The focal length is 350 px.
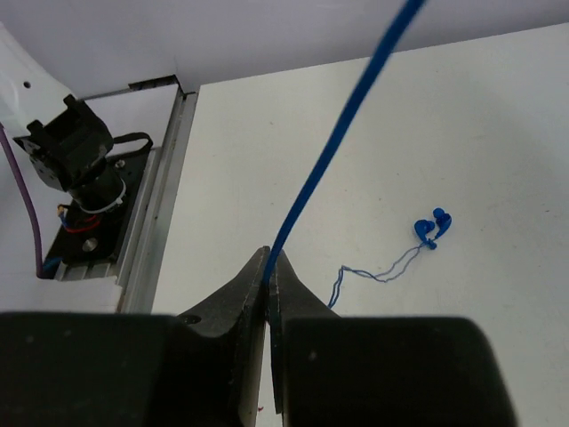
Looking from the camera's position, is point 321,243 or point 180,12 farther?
point 180,12

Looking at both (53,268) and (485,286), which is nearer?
(485,286)

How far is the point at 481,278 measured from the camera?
33.9 centimetres

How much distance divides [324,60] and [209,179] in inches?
13.96

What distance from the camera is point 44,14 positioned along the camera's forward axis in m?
0.583

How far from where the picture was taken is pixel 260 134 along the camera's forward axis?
537 millimetres

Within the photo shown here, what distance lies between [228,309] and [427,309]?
11.53 inches

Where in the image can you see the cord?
(337, 142)

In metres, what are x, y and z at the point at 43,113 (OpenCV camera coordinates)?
(-0.249, -0.108, 0.354)

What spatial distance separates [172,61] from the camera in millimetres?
658

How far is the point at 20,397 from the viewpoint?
1.15 inches

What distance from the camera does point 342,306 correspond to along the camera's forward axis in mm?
343

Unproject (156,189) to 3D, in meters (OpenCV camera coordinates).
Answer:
(-0.185, -0.042, 0.500)

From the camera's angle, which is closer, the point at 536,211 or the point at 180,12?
the point at 536,211

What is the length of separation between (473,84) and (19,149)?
0.767 m

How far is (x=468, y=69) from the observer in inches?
22.11

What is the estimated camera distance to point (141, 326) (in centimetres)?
3.3

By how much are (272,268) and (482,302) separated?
28.6 centimetres
